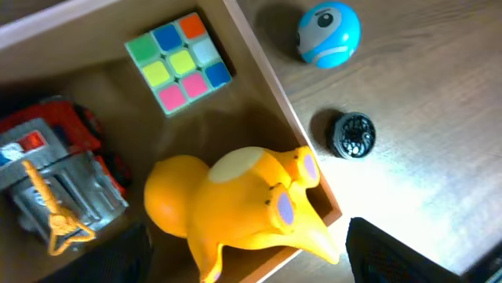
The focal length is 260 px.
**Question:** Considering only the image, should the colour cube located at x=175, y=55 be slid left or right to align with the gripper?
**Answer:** Right

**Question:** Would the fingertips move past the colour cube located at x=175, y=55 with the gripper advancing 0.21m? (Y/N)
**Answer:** Y

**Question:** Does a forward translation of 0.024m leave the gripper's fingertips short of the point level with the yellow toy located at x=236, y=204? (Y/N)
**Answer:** Y

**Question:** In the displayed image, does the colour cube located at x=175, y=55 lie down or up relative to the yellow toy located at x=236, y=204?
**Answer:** Up

